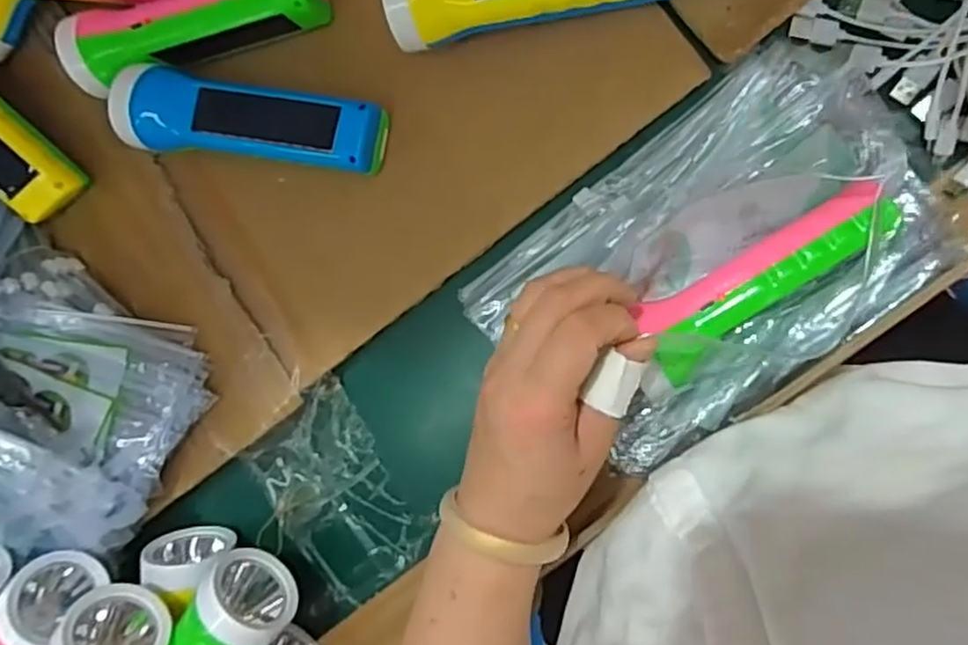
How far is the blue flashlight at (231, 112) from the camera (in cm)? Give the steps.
Edge pixels: (107, 100), (385, 150)
Physical span ≈ 17.7 cm
Apparent span = √((385 − 107)² + (150 − 100)²) = 282 px
Focal length ≈ 680 px
Distance = focal length × physical span ÷ apparent span = 680 × 17.7 ÷ 282 = 42.7 cm
